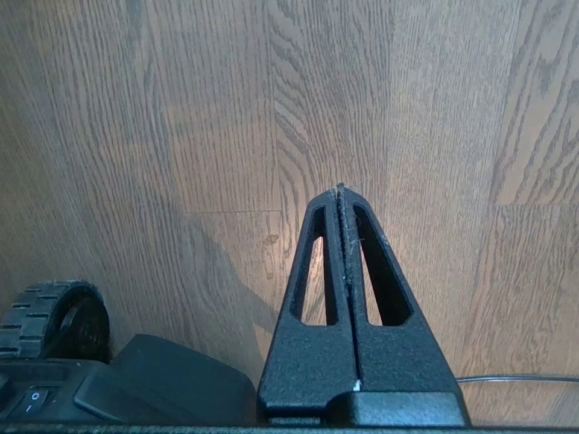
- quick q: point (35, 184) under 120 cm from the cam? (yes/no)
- Yes
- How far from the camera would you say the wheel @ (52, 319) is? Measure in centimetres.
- ~44.3 cm
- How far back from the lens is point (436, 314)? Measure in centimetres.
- ~51.5 cm
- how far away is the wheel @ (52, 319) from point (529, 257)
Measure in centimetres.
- ~57.2 cm
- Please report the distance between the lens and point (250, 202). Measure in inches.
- ~18.7 in
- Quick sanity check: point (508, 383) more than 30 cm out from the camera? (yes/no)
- Yes
